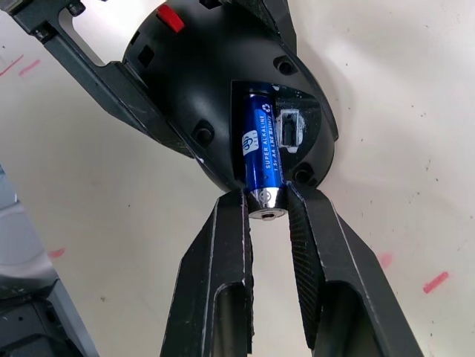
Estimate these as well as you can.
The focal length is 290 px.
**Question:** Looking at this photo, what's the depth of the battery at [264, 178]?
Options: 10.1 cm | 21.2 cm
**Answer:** 10.1 cm

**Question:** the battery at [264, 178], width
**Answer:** 1.3 cm

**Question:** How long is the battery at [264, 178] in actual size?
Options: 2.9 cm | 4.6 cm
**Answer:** 4.6 cm

